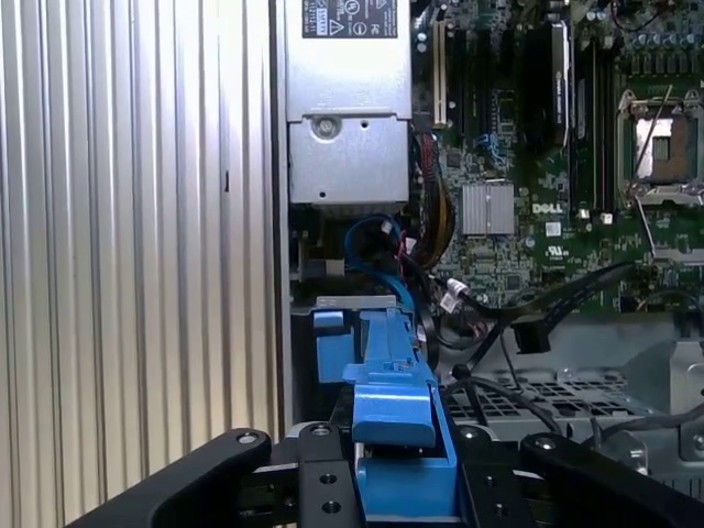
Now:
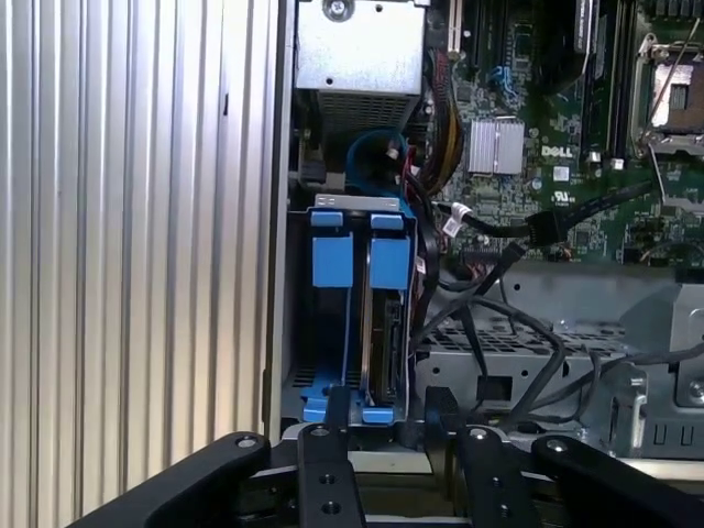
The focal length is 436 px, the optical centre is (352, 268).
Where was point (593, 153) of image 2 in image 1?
[582, 210]
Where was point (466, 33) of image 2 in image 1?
[452, 104]
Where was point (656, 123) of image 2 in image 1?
[641, 175]
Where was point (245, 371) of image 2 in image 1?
hidden
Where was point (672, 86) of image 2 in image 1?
[654, 138]
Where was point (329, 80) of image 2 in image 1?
[322, 194]
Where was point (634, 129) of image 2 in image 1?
[620, 182]
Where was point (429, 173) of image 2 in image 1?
[423, 250]
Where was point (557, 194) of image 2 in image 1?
[550, 248]
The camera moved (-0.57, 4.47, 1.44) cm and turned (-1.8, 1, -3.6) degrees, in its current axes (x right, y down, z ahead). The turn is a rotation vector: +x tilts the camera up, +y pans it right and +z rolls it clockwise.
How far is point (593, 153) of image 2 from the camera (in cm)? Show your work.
In image 1: (582, 210)
Lens distortion: small
Corrected for the turn = (582, 210) rotated by (1.8, -1, 3.6) degrees = (577, 211)
Parallax in y = 211 - 153 = 58 px
Pixels from centre = 211 - 268 = -57 px
Depth = (focal length * move down - pixels from centre * move ahead) / parallax = (436 * 4.47 - (-57) * 1.44) / 58 = (1948.92 - (-82.08)) / 58 = 2031 / 58 = 35.0 cm
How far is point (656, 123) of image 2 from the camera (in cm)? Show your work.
In image 1: (641, 175)
Lens distortion: small
Corrected for the turn = (641, 175) rotated by (1.8, -1, 3.6) degrees = (638, 180)
Parallax in y = 180 - 123 = 57 px
Pixels from centre = 180 - 268 = -88 px
Depth = (focal length * move down - pixels from centre * move ahead) / parallax = (436 * 4.47 - (-88) * 1.44) / 57 = (1948.92 - (-126.72)) / 57 = 2075.64 / 57 = 36.4 cm
